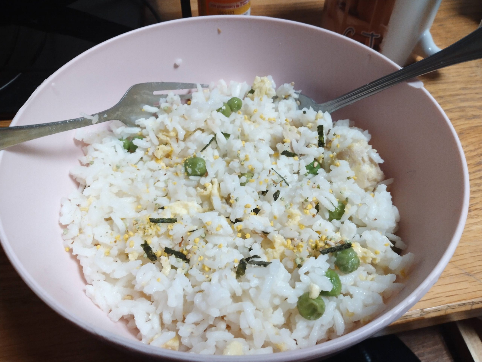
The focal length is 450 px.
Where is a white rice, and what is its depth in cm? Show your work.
Pixel: (219, 241)
Edges: (62, 212), (395, 231)
Apparent size = sqrt((395 - 62)^2 + (231 - 212)^2) = 334 px
Actual size: about 11.8 cm
Distance = focal length * actual size / apparent size = 450 * 11.8 / 334 = 15.9 cm
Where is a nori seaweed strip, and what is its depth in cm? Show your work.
Pixel: (336, 248)
Edges: (320, 252), (351, 245)
Apparent size = sqrt((351 - 320)^2 + (252 - 245)^2) = 32 px
Actual size: about 1.1 cm
Distance = focal length * actual size / apparent size = 450 * 1.1 / 32 = 15.5 cm
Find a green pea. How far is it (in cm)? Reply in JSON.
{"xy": [310, 307], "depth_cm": 13.8}
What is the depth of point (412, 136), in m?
0.17
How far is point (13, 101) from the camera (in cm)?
19.4
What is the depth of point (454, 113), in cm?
19.9
